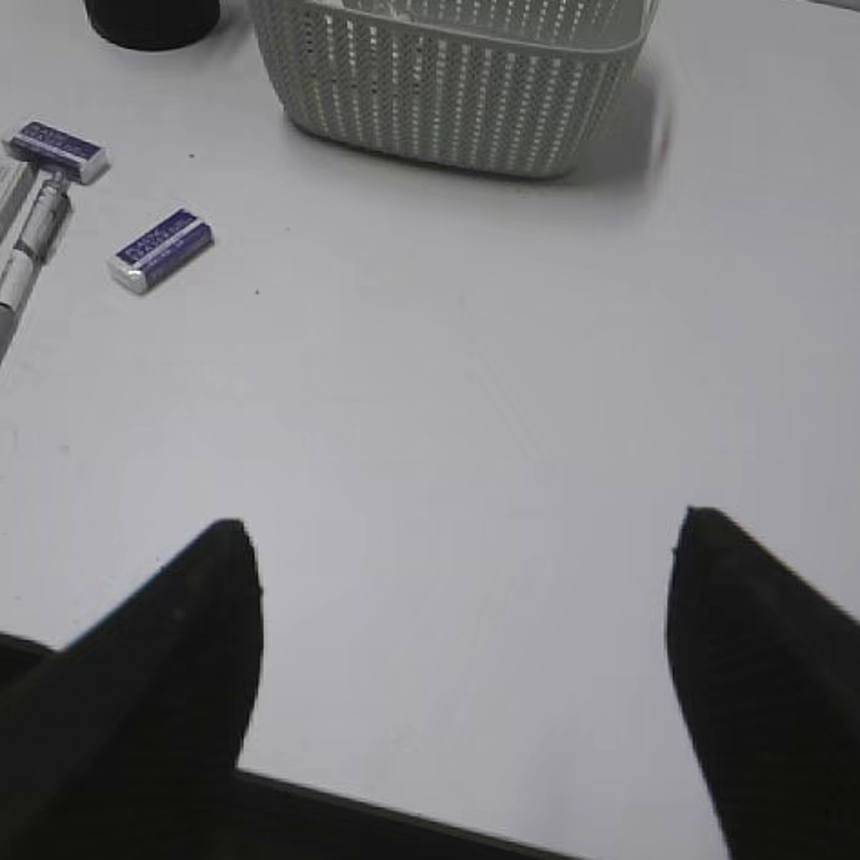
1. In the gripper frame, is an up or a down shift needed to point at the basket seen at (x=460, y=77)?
up
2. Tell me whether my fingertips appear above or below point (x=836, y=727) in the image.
above
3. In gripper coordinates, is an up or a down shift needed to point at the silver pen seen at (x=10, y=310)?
down
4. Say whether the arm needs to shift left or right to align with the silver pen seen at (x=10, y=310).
left
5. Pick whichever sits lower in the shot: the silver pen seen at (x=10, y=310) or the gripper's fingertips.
the gripper's fingertips
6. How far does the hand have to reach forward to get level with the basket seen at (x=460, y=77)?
about 14.3 inches
